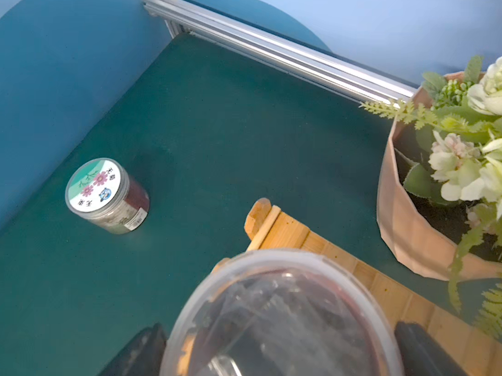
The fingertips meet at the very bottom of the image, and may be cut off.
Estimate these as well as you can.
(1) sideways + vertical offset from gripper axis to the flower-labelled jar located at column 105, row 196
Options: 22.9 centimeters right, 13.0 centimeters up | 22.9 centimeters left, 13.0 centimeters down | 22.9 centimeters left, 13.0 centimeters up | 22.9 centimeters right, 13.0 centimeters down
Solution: 22.9 centimeters left, 13.0 centimeters down
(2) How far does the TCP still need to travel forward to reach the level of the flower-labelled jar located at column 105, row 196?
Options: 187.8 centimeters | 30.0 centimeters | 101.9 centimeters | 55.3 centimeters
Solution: 30.0 centimeters
